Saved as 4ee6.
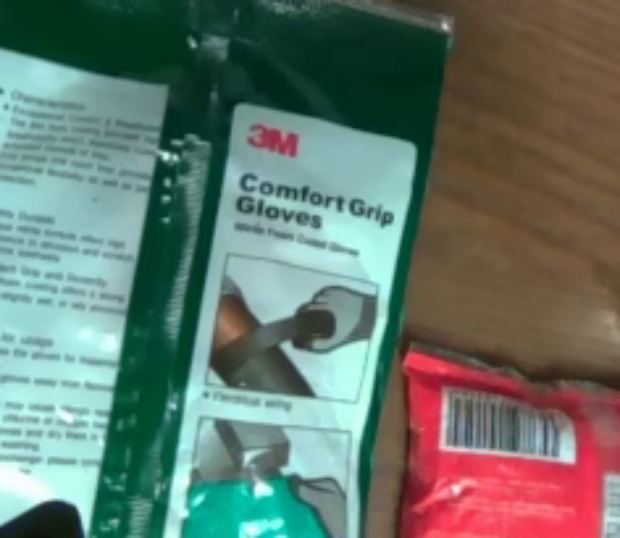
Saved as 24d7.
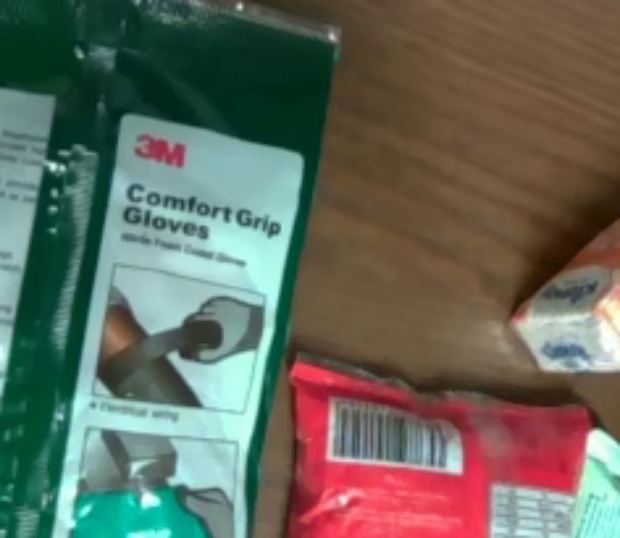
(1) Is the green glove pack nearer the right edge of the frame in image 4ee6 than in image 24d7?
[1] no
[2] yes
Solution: 2
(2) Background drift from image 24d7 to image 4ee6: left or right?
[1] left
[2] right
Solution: 2
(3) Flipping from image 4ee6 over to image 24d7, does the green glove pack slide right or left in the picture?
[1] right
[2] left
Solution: 2
